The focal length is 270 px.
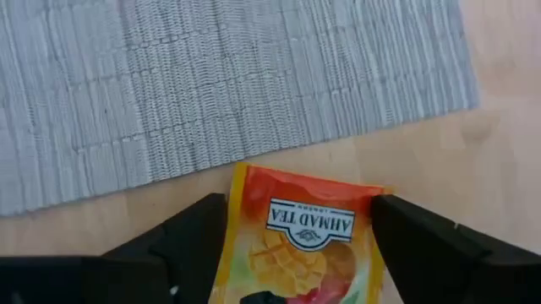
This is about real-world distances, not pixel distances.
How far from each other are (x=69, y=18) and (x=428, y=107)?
0.448ft

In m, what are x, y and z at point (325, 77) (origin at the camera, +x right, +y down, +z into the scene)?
(0.020, -0.029, 0.103)

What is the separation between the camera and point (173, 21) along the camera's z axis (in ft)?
0.321

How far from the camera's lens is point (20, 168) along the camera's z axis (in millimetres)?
94

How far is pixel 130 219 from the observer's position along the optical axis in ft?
0.321

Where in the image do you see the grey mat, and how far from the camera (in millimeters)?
[212, 84], 99 millimeters

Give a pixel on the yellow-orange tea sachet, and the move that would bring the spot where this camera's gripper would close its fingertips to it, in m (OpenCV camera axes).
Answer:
[300,241], offset (0.000, 0.014, -0.009)

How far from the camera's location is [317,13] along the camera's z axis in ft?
0.337

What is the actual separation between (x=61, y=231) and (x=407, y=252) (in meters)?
0.116

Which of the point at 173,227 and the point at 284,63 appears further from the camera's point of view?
the point at 284,63

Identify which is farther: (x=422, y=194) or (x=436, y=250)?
(x=422, y=194)

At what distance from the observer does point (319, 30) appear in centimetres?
10.3

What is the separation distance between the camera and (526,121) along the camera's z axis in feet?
0.365

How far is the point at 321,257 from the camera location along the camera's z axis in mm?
101

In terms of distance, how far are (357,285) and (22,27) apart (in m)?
0.151

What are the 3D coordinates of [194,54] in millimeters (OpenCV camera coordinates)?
(-28, -36, 99)

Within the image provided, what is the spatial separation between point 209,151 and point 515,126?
0.124 m

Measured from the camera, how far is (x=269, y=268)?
0.326ft
